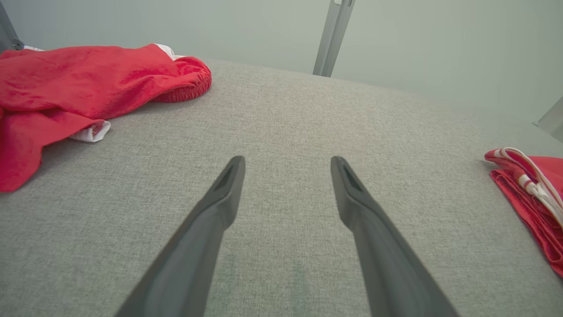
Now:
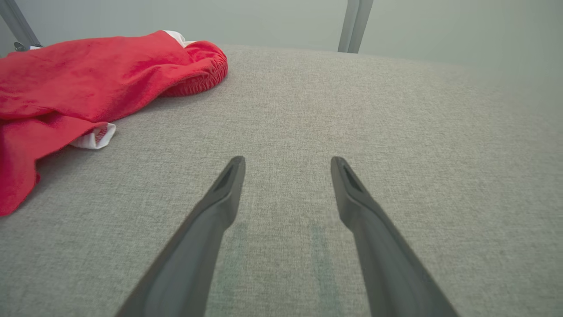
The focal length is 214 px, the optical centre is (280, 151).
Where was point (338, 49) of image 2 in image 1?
[313, 72]
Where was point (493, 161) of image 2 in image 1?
[418, 168]
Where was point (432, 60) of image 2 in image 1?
[394, 86]
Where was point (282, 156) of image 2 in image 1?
[252, 156]
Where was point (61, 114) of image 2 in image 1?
[63, 110]
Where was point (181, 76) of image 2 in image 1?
[172, 86]
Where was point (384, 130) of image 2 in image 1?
[336, 141]
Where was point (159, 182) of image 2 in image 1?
[148, 171]
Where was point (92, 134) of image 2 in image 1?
[90, 129]
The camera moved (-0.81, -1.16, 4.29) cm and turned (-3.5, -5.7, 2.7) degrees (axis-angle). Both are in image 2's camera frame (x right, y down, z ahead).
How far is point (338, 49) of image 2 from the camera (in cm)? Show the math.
In image 1: (313, 72)
Lens distortion: small
Without the rotation = (313, 72) rotated by (3.5, 5.7, -2.7) degrees = (332, 53)
Disparity in x = 332 − 338 = -6 px, too small to triangulate
Estimated depth ≈ 65.7 cm
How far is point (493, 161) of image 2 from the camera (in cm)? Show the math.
In image 1: (418, 168)
Lens distortion: too large to triangulate
Estimated depth ≈ 18.3 cm
